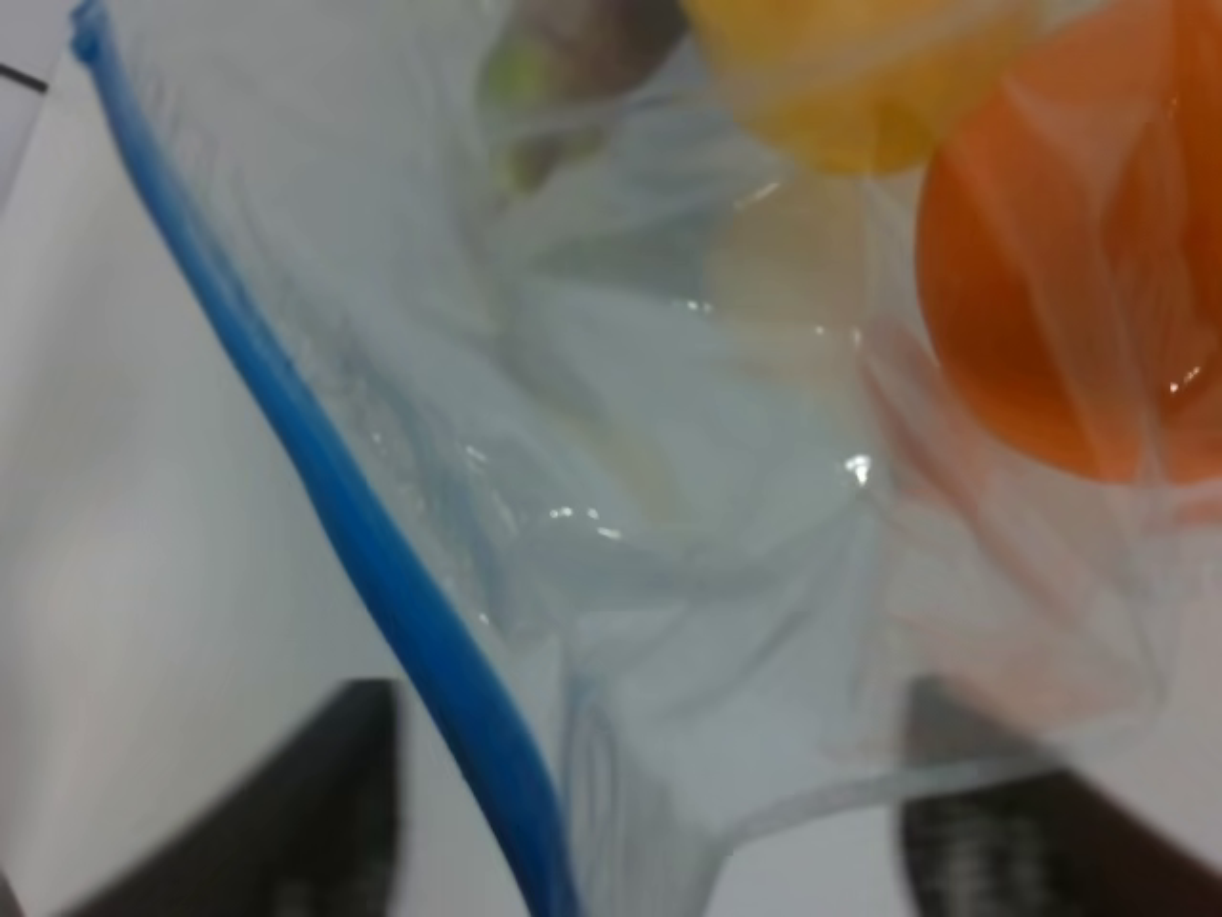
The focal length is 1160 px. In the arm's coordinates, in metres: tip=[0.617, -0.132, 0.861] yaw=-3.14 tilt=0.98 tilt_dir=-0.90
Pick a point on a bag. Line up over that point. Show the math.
Bag: at (728, 363)
Going straight down, the gripper lands at: (1086, 785)
Gap right in the picture: about -0.085 m
Gap up in the picture: about 0.110 m
Picture right, in the arm's axes = (cos(yaw), sin(yaw)) = (cos(-3.14), sin(-3.14)) = (-1.000, -0.002)
Picture up, in the arm's axes = (-sin(yaw), cos(yaw)) = (0.002, -1.000)
Move = gap right * picture right + gap up * picture up = -0.085 * (-1.000, -0.002) + 0.110 * (0.002, -1.000) = (0.085, -0.110) m
New position = tip + move = (0.617, -0.132) + (0.085, -0.110) = (0.702, -0.242) m
Distance to move = sqrt(0.085^2 + (-0.110)^2) = 0.139 m
Lined up before moving (within 0.02 m)? 0.139 >= 0.02, so no
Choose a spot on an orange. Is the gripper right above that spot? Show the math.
Orange: at (1007, 256)
Going straight down, the gripper lands at: (1086, 785)
Gap right in the picture: about -0.001 m
Gap up in the picture: about 0.104 m
Picture right, in the arm's axes = (cos(yaw), sin(yaw)) = (cos(-3.14), sin(-3.14)) = (-1.000, -0.002)
Picture up, in the arm's axes = (-sin(yaw), cos(yaw)) = (0.002, -1.000)
Move = gap right * picture right + gap up * picture up = -0.001 * (-1.000, -0.002) + 0.104 * (0.002, -1.000) = (0.001, -0.104) m
New position = tip + move = (0.617, -0.132) + (0.001, -0.104) = (0.618, -0.236) m
Distance to move = sqrt(0.001^2 + (-0.104)^2) = 0.104 m
Lined up (within 0.02 m)? 0.104 >= 0.02, so no
